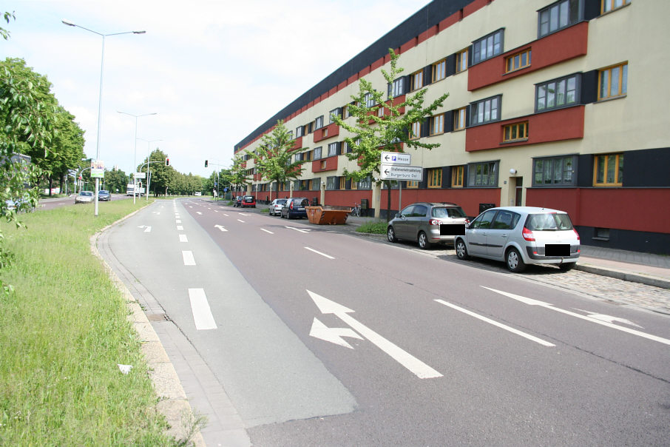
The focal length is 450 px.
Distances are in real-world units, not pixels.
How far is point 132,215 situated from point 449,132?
20.3 m

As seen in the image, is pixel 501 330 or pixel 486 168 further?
pixel 486 168

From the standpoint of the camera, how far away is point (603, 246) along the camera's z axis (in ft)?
52.1

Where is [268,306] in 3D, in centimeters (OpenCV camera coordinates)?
(-99, 123, 677)

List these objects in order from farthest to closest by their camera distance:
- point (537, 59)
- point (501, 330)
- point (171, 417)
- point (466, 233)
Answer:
point (537, 59) → point (466, 233) → point (501, 330) → point (171, 417)

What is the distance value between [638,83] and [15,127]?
55.8 feet

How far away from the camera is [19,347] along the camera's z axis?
3.83 metres

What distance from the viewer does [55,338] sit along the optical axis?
4109 millimetres

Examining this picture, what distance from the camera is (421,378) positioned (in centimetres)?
412

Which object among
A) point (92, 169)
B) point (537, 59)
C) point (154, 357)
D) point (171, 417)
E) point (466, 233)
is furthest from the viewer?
point (92, 169)

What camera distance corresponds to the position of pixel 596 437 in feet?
10.2

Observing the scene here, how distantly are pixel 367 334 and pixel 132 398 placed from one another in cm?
286

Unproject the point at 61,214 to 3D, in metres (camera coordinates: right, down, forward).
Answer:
(-13.07, -0.44, 21.69)

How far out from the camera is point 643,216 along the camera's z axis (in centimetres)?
1438

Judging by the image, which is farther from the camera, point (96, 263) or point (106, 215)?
point (106, 215)

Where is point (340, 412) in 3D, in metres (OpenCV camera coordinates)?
(0.04, 1.43, 3.45)

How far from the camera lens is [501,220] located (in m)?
11.7

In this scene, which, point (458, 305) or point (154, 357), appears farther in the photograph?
point (458, 305)

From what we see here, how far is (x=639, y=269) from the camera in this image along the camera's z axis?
1095 centimetres

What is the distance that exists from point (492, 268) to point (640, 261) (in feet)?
13.9

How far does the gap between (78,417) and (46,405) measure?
299 millimetres

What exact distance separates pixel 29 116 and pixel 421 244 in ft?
43.5

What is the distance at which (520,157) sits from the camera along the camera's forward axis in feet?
64.7
